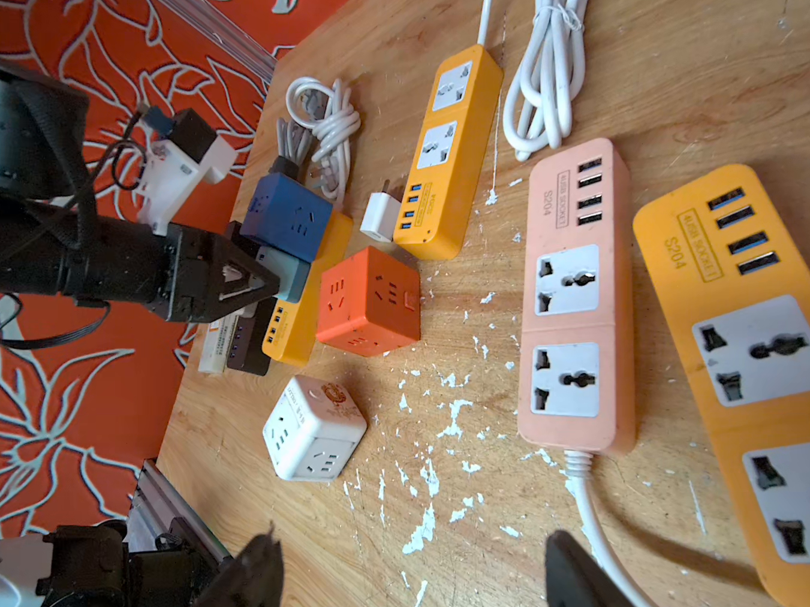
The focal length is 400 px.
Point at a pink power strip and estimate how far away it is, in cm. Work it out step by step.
Pixel: (572, 297)
Endpoints: (570, 148), (577, 450)
Span in the image = √((577 − 570)² + (450 − 148)²) = 302 px
Real span ≈ 15.8 cm
Distance = focal length × real span / span in the image = 400 × 15.8 / 302 = 20.9 cm
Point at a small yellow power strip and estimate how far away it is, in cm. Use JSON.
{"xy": [304, 313], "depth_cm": 40.8}
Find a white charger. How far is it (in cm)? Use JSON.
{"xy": [380, 216], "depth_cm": 36.2}
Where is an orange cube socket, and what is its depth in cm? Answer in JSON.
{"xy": [370, 301], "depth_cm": 28.9}
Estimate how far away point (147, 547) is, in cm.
58.1
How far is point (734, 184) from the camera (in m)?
0.174
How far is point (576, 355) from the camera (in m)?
0.202
